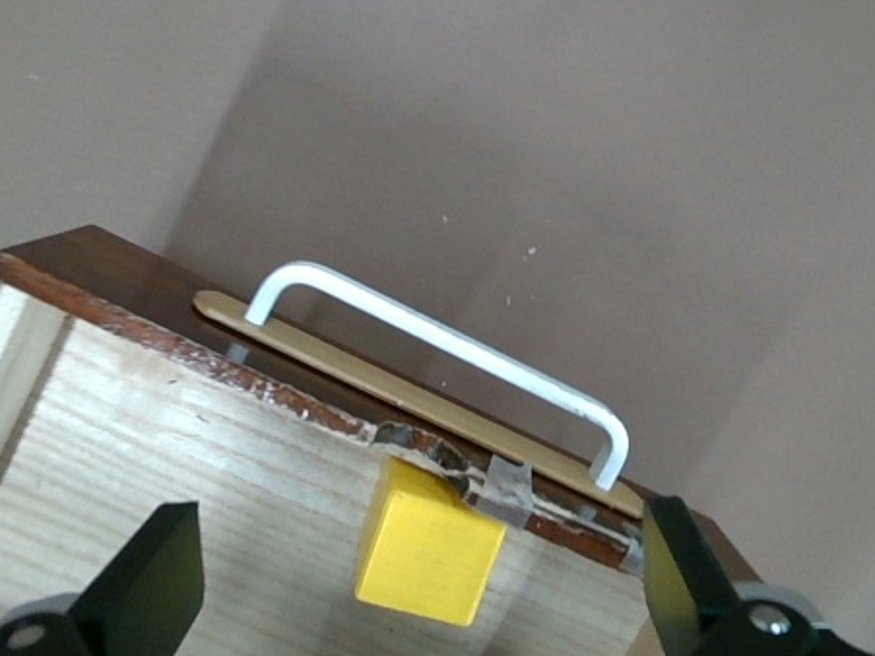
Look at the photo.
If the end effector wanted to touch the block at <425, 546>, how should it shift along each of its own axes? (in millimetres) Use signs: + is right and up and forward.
(-6, -75, 120)
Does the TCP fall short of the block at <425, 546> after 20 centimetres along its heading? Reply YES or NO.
NO
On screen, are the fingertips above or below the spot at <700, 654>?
above
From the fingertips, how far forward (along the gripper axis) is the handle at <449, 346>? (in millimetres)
136
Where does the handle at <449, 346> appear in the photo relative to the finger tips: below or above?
above
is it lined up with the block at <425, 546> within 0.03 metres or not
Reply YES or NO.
NO
